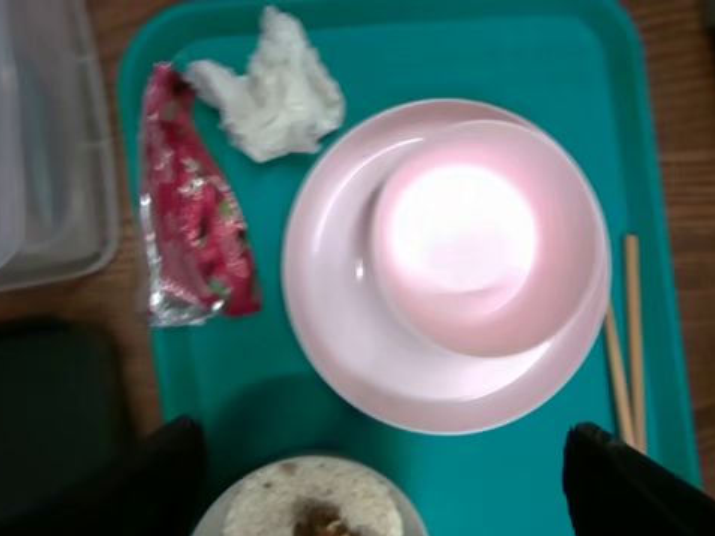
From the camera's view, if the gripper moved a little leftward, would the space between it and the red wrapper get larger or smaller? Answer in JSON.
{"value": "smaller"}
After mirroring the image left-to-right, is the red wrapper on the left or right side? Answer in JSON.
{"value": "right"}
